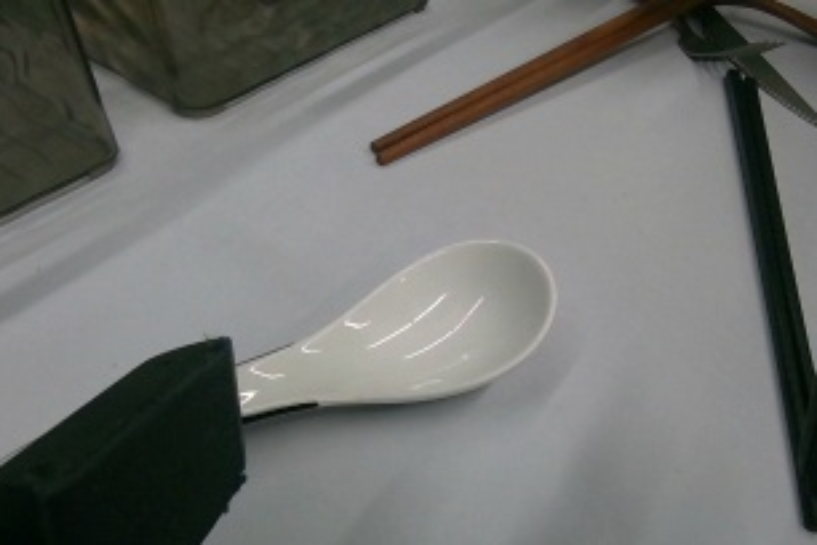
Estimate the distance between the camera and the spoon. (in cm) Answer: 15
